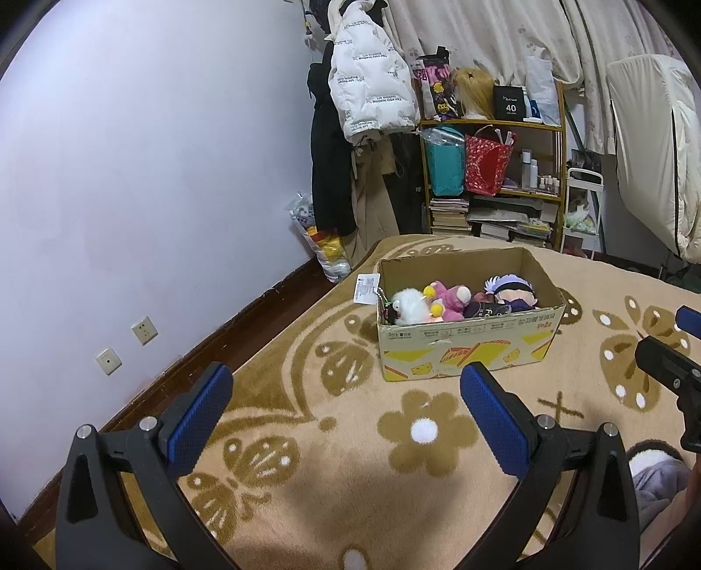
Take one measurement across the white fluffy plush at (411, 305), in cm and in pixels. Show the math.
Real span ≈ 4.2 cm
Edge pixels: (394, 309), (428, 303)
Span in pixels = √((428 − 394)² + (309 − 303)²) = 35 px
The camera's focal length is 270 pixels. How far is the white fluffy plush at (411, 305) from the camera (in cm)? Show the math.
Distance from the camera = focal length × real span ÷ span in pixels = 270 × 4.2 ÷ 35 = 32.4 cm
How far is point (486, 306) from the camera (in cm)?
31.8
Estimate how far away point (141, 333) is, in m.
0.804
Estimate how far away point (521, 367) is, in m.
0.313
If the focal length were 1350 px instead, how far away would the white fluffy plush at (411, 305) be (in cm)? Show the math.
Distance from the camera = focal length × real span ÷ span in pixels = 1350 × 4.2 ÷ 35 = 162.0 cm
